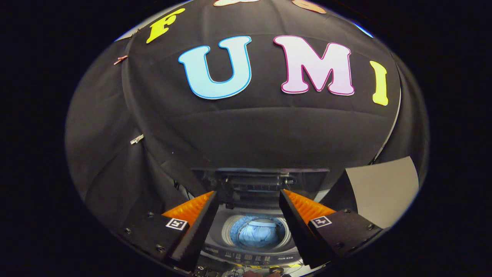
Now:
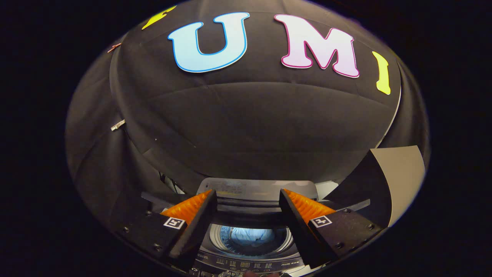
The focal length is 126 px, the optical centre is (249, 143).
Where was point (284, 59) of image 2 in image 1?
[284, 86]
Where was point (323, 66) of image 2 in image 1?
[319, 88]
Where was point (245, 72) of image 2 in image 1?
[251, 99]
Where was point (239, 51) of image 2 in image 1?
[245, 79]
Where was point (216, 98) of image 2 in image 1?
[228, 121]
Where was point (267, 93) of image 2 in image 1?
[270, 117]
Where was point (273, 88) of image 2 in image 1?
[275, 113]
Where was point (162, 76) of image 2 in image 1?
[178, 99]
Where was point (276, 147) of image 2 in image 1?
[279, 161]
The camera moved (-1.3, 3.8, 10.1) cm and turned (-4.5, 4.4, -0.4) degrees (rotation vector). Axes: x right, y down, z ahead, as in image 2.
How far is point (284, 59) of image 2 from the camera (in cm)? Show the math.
Match in image 1: (284, 86)
Lens distortion: too large to triangulate
Depth by eye ≈ 33.0 cm
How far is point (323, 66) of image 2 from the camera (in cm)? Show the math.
Match in image 1: (319, 88)
Lens distortion: too large to triangulate
Depth by eye ≈ 31.9 cm
